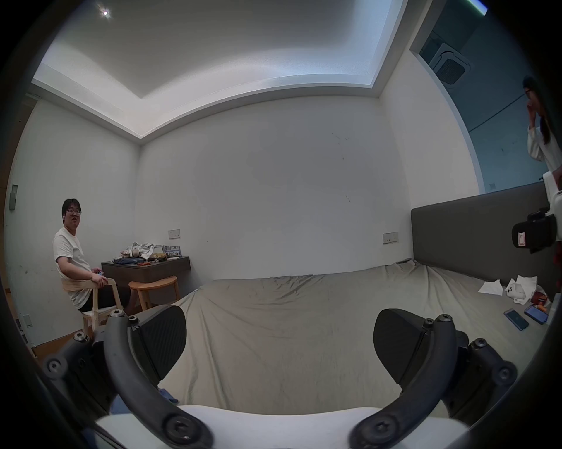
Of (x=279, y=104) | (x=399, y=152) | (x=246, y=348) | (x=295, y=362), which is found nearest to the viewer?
(x=295, y=362)

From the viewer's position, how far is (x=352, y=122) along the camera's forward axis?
1.415 meters

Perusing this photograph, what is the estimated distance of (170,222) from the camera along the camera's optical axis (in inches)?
62.38

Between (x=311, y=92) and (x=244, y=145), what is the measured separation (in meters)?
0.945

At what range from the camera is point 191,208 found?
1.558 m

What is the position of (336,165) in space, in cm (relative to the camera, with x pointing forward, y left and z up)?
(142.3, -50.7, 55.0)

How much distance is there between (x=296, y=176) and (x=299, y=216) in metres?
0.362

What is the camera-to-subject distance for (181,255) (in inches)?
61.57

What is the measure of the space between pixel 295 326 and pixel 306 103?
6.404 ft

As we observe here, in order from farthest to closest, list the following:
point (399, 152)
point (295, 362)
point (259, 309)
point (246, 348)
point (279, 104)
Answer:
point (279, 104) > point (399, 152) > point (259, 309) > point (246, 348) > point (295, 362)

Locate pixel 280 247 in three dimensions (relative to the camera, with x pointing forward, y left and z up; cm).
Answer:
(145.5, 1.1, -19.2)

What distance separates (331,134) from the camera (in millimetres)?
1434

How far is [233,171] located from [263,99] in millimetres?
901

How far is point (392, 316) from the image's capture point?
0.069 meters

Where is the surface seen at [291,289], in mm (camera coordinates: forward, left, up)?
(1120, -72, -456)

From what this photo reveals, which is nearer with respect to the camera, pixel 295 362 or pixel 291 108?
pixel 295 362

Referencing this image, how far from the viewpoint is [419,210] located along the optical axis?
115.0 cm

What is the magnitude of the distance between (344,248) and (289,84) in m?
1.745

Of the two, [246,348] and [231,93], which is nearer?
[246,348]

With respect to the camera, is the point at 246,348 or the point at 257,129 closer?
the point at 246,348

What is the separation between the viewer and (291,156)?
1467 millimetres

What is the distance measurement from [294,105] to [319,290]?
177.4 centimetres

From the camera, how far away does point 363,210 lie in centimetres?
138.6
